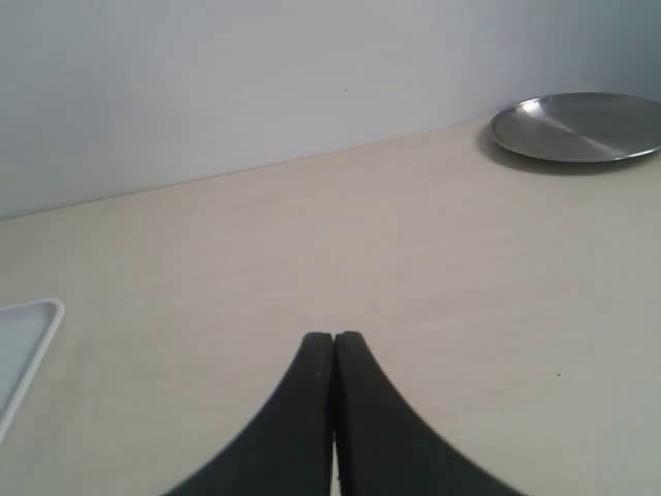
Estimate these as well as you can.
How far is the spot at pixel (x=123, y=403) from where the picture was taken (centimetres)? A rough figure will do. 35 cm
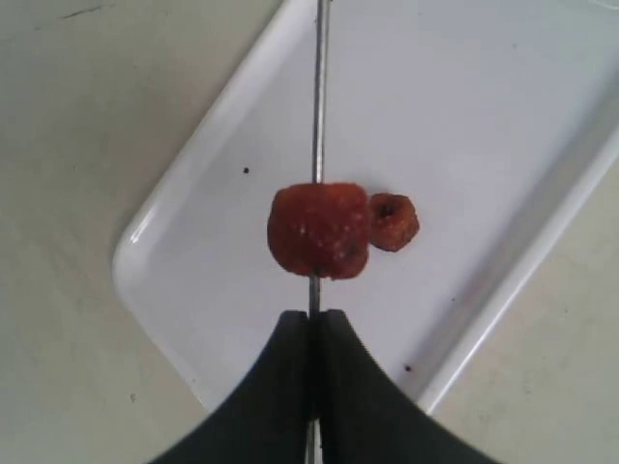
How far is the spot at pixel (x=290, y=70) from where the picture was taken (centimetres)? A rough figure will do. 27 cm
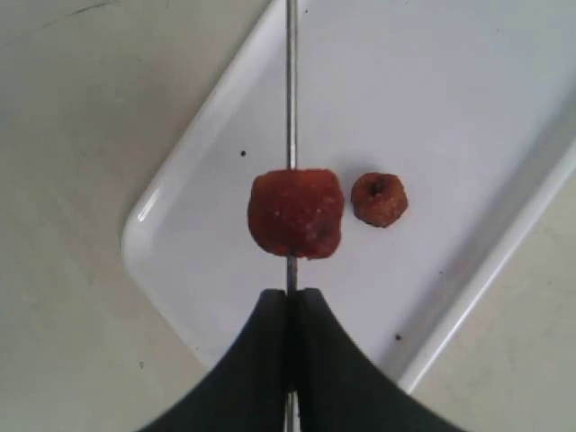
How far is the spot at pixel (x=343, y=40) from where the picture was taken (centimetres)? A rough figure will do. 25 cm
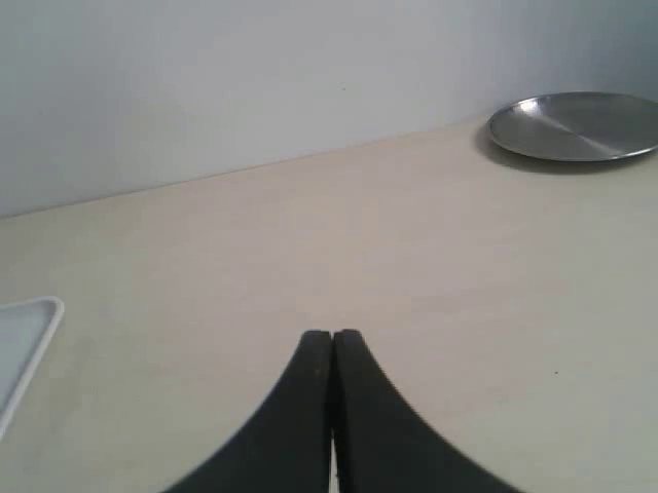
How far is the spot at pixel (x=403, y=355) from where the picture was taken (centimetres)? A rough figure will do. 35 cm
